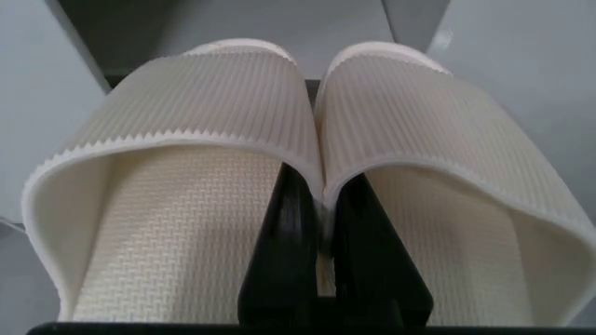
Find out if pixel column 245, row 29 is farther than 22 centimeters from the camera yes
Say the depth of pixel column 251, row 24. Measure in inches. That's 17.1 inches.
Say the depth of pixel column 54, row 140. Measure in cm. Pixel column 54, row 140 sits about 27.2 centimeters away.
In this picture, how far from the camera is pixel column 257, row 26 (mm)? I'd estimate 433 millimeters.
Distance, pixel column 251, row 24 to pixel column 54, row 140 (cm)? It comes to 28.9 centimeters.
